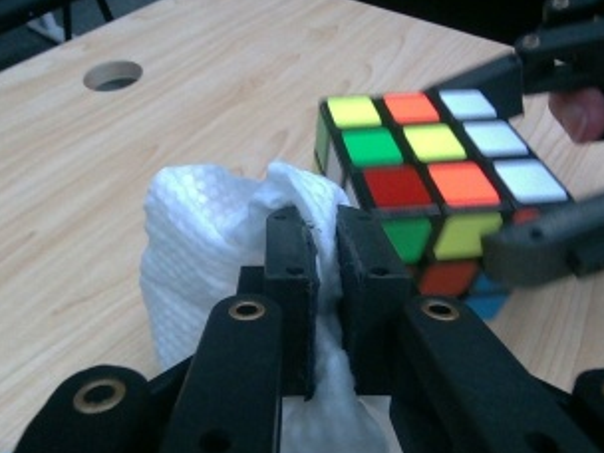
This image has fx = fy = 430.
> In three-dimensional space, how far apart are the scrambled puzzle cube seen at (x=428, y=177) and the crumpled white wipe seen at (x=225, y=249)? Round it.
2 in.
